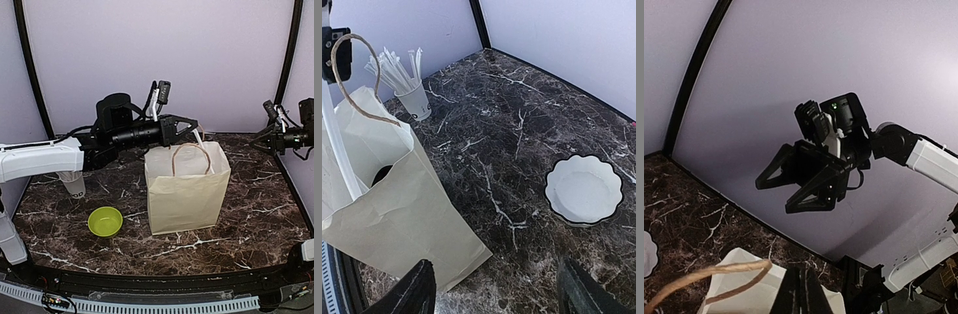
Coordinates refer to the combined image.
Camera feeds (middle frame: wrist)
The separation between the fingertips and the white straw at (335, 131) measures 6.7 inches.
